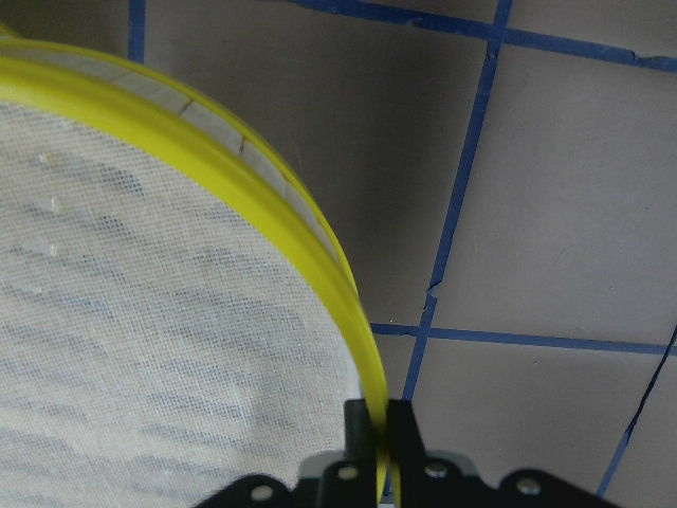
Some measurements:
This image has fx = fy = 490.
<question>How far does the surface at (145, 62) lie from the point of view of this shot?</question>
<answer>~12.7 inches</answer>
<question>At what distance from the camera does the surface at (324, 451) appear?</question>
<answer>~7.4 inches</answer>
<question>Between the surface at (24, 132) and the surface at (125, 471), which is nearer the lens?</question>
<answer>The surface at (24, 132)</answer>
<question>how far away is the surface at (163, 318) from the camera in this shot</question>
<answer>~6.9 inches</answer>
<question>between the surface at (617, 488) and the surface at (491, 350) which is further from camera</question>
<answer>The surface at (617, 488)</answer>
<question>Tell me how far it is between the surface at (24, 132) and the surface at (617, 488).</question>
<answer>~24.2 inches</answer>
